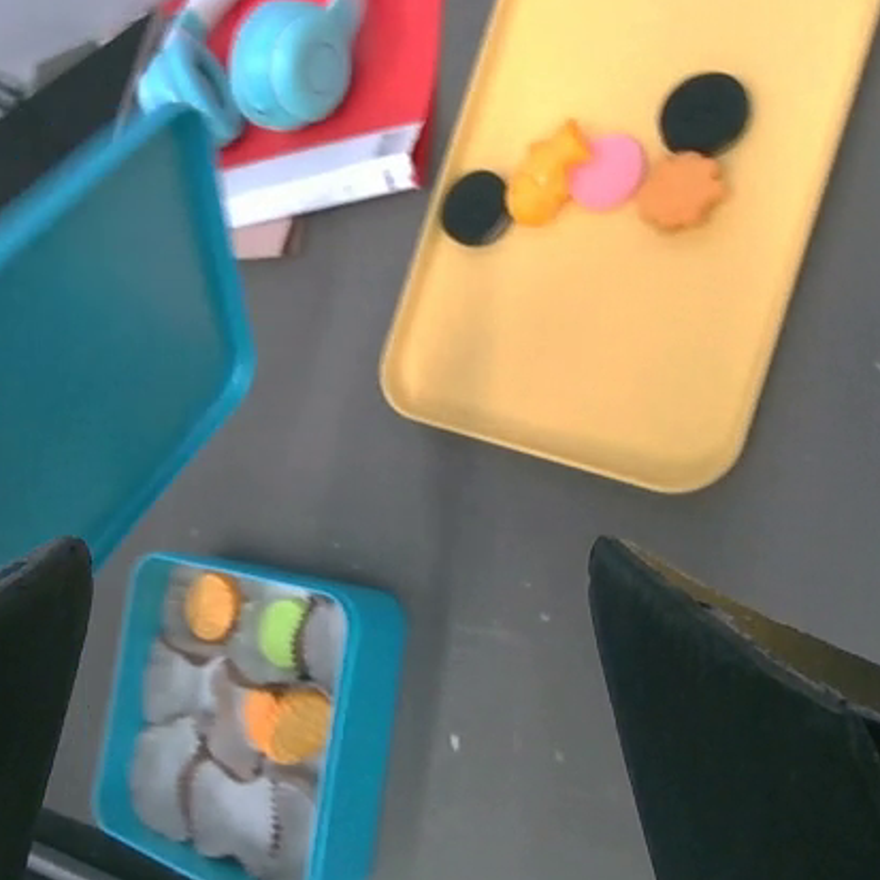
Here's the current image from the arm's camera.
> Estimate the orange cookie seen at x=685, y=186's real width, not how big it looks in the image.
around 4.3 centimetres
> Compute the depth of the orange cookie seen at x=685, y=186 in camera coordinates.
around 43.7 centimetres
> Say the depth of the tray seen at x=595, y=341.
around 46.4 centimetres
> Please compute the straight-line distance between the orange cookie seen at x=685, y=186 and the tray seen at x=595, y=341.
around 9.3 centimetres
